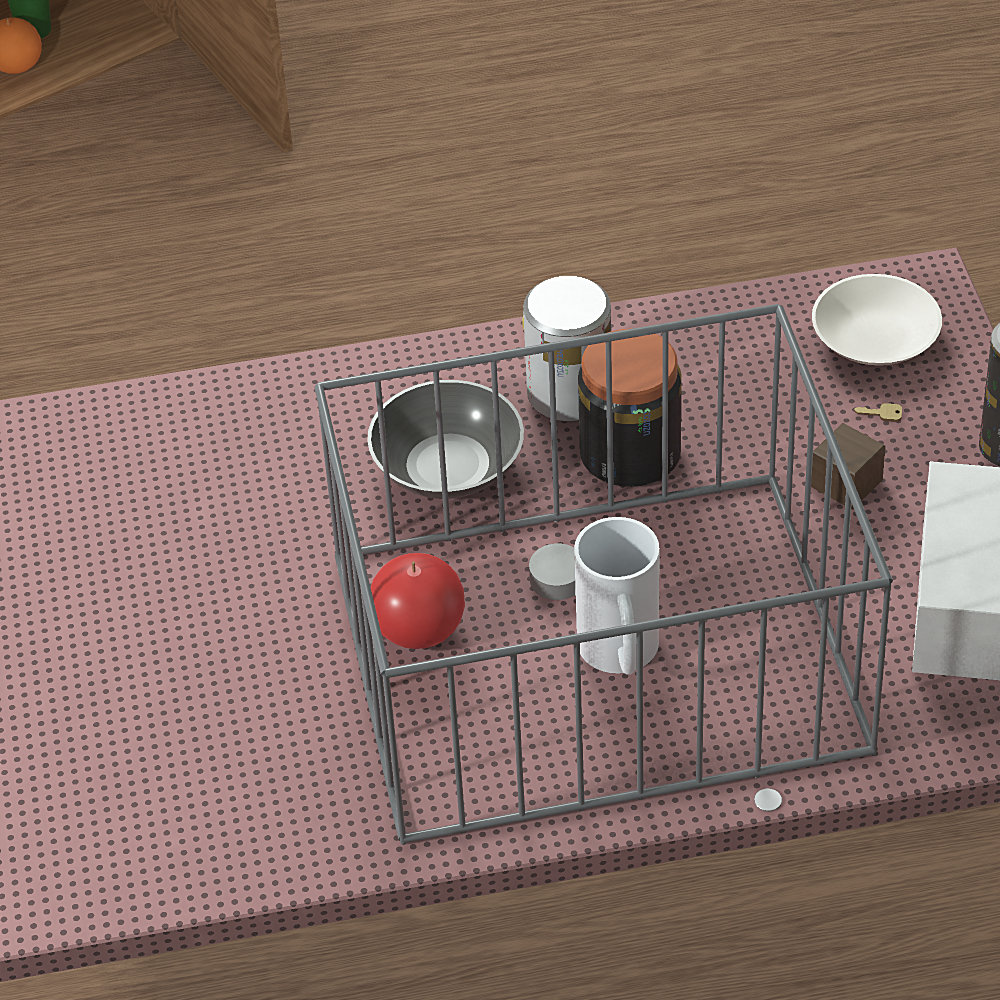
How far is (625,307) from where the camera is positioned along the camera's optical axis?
262.4 centimetres

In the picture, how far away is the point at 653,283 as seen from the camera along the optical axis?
146.42 inches

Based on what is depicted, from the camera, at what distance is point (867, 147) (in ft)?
12.743

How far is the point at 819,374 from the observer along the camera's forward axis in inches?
100.65

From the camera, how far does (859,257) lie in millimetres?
3738

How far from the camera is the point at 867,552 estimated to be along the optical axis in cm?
216.9

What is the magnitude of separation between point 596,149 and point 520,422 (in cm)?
148.7

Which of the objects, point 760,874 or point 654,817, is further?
point 760,874

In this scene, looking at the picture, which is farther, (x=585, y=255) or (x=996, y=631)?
(x=585, y=255)

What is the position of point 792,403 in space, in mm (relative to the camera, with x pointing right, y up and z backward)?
(233, 77, -2330)

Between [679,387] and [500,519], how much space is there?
0.605ft

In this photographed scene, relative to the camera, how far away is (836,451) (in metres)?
2.209

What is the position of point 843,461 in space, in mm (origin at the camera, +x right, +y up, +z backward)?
(258, 29, -2202)

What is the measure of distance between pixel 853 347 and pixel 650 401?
25.9cm

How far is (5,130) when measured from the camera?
13.049 feet

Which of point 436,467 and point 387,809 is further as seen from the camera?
point 436,467

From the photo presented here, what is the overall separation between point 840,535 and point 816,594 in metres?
0.320
